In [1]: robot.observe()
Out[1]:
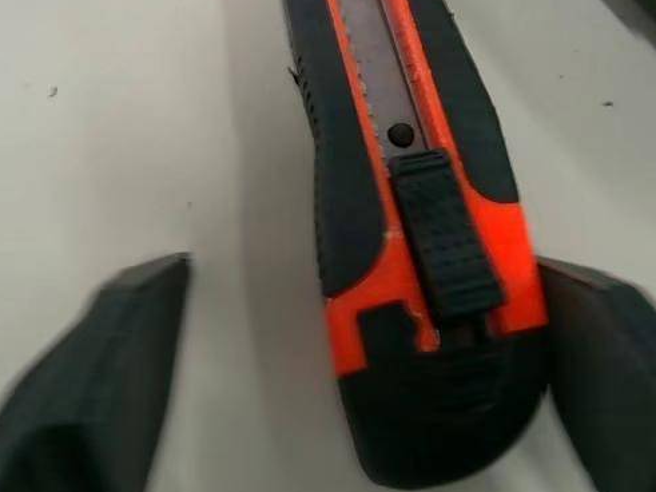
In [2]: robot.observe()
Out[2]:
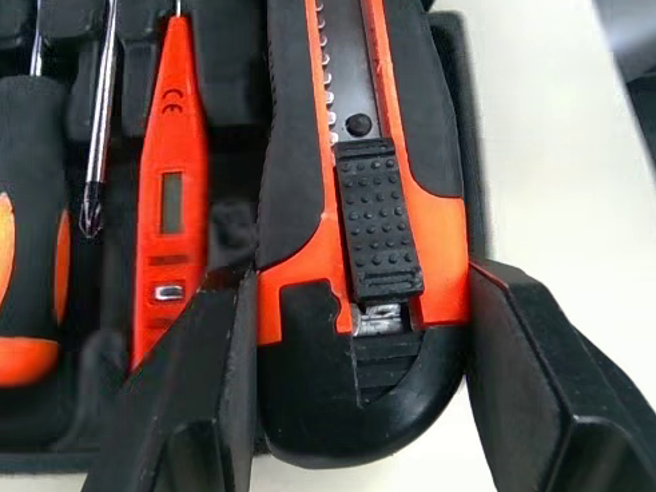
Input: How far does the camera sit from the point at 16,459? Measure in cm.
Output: 10.6 centimetres
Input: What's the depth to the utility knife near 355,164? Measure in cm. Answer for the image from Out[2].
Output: 10.0 centimetres
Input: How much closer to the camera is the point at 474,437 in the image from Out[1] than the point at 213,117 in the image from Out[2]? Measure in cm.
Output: 6.1 centimetres
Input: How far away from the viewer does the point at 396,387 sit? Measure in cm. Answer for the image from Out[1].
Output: 8.1 centimetres
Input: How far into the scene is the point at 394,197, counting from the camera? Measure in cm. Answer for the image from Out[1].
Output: 8.9 centimetres
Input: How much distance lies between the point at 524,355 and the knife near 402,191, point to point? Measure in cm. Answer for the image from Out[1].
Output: 3.2 centimetres
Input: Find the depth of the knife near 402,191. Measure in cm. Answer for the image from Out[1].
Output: 8.8 centimetres
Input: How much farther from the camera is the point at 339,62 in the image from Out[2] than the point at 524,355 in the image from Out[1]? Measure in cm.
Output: 3.0 centimetres
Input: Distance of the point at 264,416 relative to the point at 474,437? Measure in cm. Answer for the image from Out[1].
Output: 3.5 centimetres
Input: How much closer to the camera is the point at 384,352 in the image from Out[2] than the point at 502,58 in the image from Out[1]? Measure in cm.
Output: 2.5 centimetres
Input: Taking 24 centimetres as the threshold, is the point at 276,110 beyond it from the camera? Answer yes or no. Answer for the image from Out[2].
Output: No
